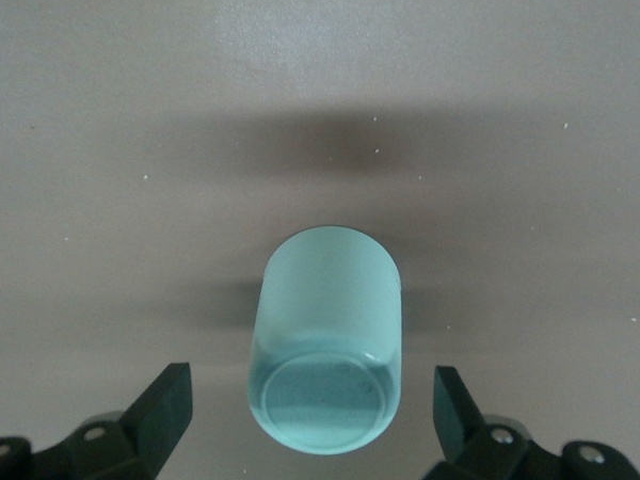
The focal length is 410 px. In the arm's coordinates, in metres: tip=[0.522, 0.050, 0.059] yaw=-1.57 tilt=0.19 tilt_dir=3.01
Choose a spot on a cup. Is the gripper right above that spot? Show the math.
Cup: at (325, 347)
Spot straight below the gripper: (316, 375)
Offset right in the picture ≈ 0.005 m
Offset up in the picture ≈ 0.027 m
Picture right, in the arm's axes = (cos(yaw), sin(yaw)) = (cos(-1.57), sin(-1.57)) = (0.001, -1.000)
Picture up, in the arm's axes = (-sin(yaw), cos(yaw)) = (1.000, 0.001)
Move = offset right × picture right + offset up × picture up = 0.005 × (0.001, -1.000) + 0.027 × (1.000, 0.001) = (0.027, -0.005) m
New position = tip + move = (0.522, 0.050) + (0.027, -0.005) = (0.549, 0.045) m
Length of the move = √(0.027² + (-0.005)²) = 0.027 m
Lined up (within 0.02 m)? 0.027 ≥ 0.02, so no
